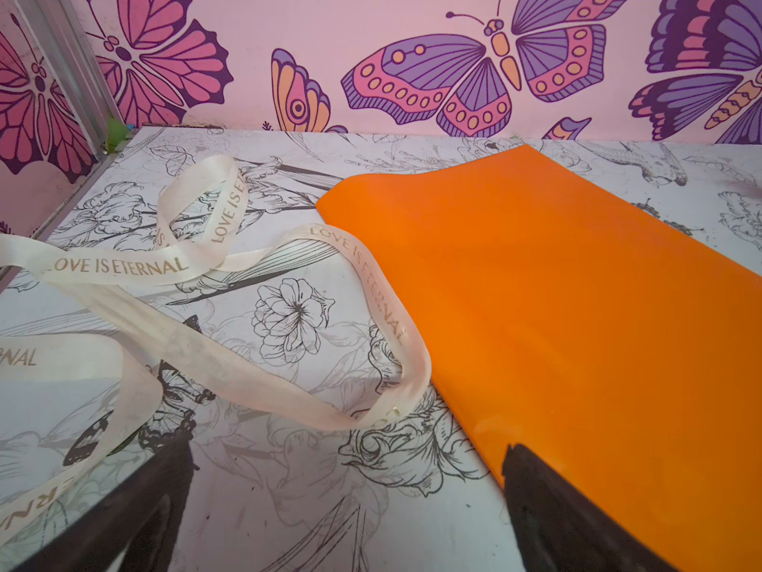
**Question:** If this photo were flipped left-to-right, on which side would the cream lettered ribbon seen at column 88, row 272 appear, left or right?
A) right B) left
**Answer:** A

**Question:** Which side of the image centre is crowded by the orange paper seen at column 618, row 352, left or right?
A) right B) left
**Answer:** A

